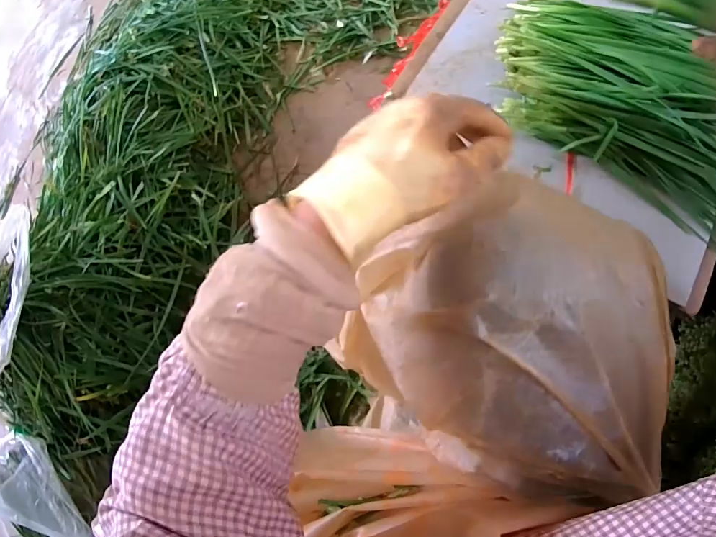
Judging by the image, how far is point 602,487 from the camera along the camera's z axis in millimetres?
268

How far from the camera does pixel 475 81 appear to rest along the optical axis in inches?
16.61

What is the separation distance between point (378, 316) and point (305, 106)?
0.626 metres

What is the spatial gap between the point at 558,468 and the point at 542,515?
0.039 meters

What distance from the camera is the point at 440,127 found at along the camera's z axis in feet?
0.768

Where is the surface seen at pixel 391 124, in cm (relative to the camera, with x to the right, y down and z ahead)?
(1.7, -7.8, 23.2)

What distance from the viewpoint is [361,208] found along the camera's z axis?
0.211 meters

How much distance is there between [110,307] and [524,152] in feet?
2.284

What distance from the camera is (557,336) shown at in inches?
9.86

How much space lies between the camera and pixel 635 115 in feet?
1.041

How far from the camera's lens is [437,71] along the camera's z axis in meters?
0.431

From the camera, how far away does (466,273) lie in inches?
10.42

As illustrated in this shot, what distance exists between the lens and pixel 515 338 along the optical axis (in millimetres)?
254

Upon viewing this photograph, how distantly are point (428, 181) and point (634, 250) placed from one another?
0.166 m

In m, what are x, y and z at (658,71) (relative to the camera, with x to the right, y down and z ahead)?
(0.272, -0.186, 0.310)

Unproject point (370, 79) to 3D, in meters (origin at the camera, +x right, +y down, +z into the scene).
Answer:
(0.012, -0.362, 0.801)

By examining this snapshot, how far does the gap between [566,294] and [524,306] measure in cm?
2.7

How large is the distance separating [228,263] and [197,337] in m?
0.042

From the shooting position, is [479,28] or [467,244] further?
[479,28]
